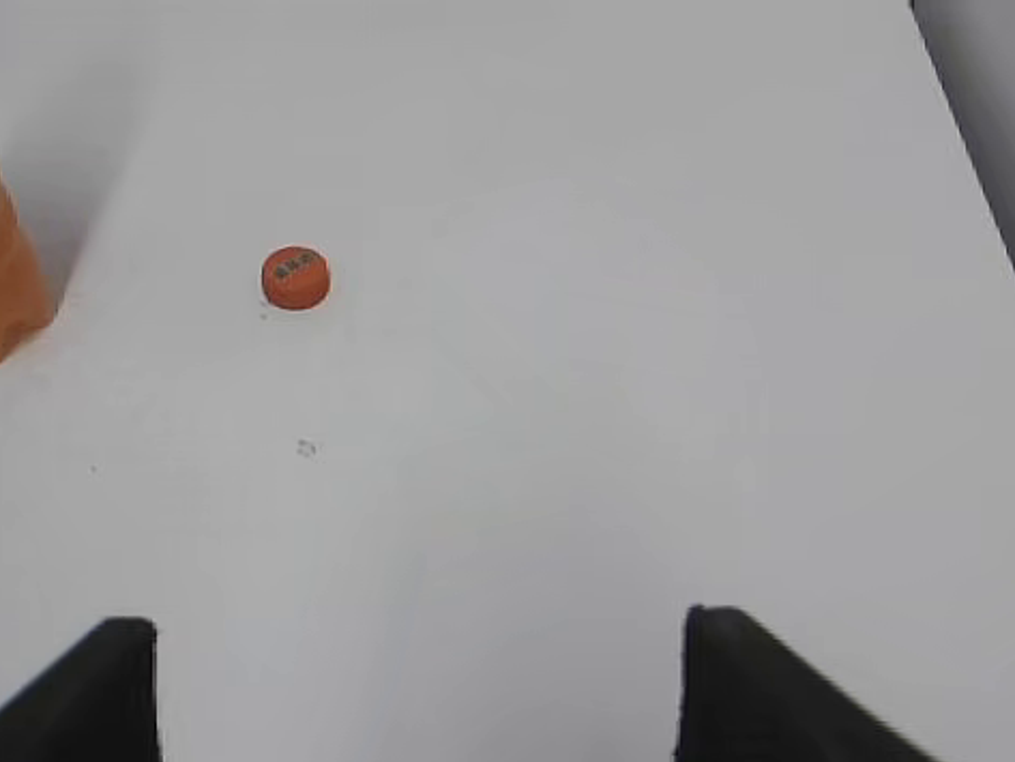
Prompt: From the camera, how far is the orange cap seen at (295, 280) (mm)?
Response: Approx. 447 mm.

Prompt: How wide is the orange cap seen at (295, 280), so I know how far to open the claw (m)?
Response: Approx. 0.028 m.

